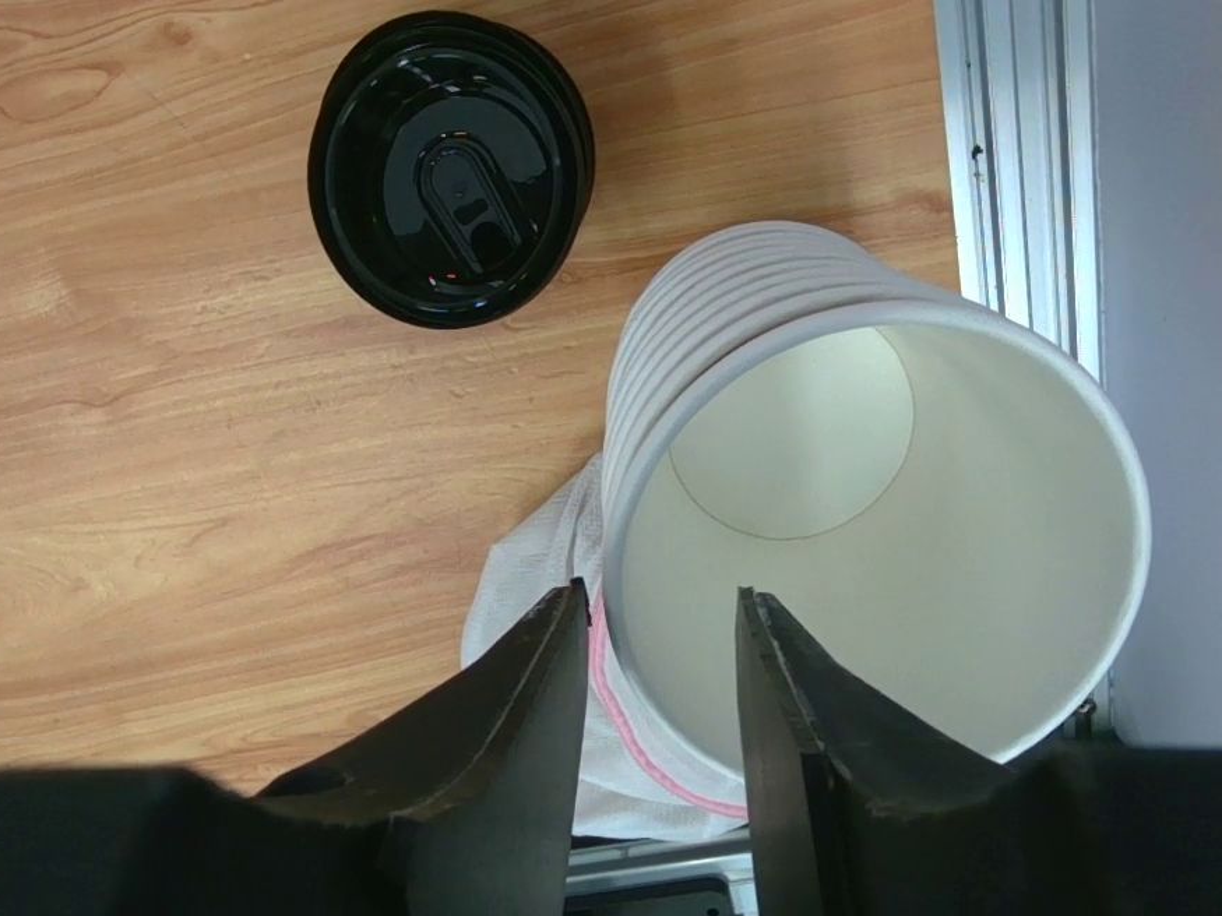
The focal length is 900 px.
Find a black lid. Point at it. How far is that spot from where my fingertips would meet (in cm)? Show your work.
Where the fingertips would meet: pixel (659, 603), depth ≈ 14.9 cm
Black lid: pixel (454, 134), depth ≈ 29.3 cm
Ahead = object depth - fingertip depth = 29.3 - 14.9 = 14.4 cm
Right of the fingertips ≈ -6.8 cm
Down from the fingertips ≈ -13.6 cm
Distance = √(ahead² + right² + down²) = √(14.4² + (-6.8)² + (-13.6)²) = 20.9 cm
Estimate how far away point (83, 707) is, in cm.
43.4
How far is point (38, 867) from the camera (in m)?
0.032
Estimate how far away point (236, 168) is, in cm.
33.6
